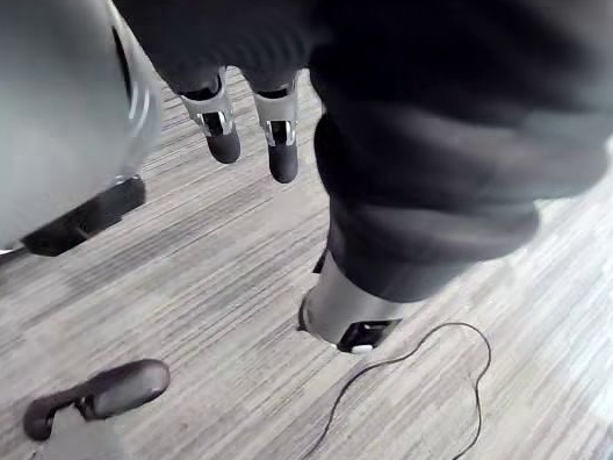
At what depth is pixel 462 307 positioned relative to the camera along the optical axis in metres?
0.856

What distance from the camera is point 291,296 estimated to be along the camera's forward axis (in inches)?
26.09

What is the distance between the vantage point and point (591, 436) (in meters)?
1.145

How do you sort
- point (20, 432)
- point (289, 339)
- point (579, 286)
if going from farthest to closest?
point (579, 286)
point (289, 339)
point (20, 432)

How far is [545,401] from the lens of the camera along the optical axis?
3.335 ft

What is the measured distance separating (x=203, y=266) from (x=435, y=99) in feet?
1.936

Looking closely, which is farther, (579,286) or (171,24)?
(579,286)

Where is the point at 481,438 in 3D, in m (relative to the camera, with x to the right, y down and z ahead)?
(0.450, 0.534, 0.892)

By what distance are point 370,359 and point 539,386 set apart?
24.86 inches

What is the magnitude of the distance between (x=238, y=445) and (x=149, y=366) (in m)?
0.214

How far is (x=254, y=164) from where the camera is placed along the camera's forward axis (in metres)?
0.637

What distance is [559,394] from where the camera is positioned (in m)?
1.049

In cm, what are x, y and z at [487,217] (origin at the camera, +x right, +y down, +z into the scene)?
(3.3, -0.2, 6.3)

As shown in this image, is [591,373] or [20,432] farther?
[591,373]

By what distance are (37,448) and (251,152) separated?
53.6cm

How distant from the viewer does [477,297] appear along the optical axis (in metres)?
0.880

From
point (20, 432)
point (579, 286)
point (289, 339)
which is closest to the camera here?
point (20, 432)

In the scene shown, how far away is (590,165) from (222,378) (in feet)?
2.108

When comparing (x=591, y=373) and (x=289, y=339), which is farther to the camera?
(x=591, y=373)

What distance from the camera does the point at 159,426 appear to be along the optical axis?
0.571m

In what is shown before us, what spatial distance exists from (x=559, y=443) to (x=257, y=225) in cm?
116.8

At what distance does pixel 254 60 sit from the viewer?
78mm

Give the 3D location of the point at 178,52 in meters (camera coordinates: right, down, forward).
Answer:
(-0.030, -0.042, 0.083)
